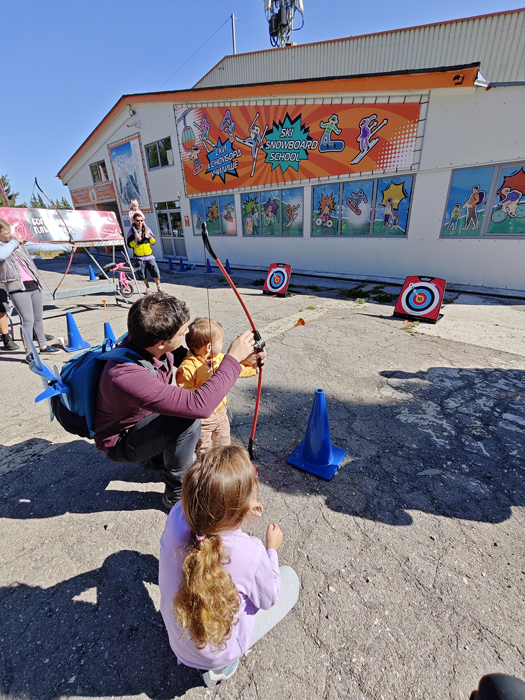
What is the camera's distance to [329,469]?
2.48 meters

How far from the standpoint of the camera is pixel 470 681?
4.44 ft

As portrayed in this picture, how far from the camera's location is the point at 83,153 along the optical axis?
20.1 metres

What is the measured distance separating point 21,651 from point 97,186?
76.0 ft

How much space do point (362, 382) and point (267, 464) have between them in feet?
5.53

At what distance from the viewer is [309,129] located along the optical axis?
898 centimetres

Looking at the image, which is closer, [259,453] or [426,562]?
[426,562]

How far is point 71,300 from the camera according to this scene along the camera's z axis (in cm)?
848

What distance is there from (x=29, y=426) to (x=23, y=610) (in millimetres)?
1953

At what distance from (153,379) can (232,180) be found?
11.5 meters

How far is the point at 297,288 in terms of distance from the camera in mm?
8500

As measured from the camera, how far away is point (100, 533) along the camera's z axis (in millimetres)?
2074

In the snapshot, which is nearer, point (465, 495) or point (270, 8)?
point (465, 495)

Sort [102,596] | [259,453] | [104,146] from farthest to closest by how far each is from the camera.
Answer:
1. [104,146]
2. [259,453]
3. [102,596]

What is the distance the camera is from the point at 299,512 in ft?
7.11

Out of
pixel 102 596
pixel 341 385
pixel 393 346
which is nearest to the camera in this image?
pixel 102 596

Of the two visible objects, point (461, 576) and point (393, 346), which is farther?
point (393, 346)

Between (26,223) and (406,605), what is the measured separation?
26.4 ft

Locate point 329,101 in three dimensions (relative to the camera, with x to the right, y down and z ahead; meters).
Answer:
(1.73, -6.43, 8.41)

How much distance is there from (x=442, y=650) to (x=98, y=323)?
22.2 ft

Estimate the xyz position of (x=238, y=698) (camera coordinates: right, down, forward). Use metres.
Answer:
(-0.10, 1.42, 1.32)

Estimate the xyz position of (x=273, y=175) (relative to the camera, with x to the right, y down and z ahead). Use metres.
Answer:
(0.35, -5.46, 10.13)

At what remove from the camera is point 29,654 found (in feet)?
4.82
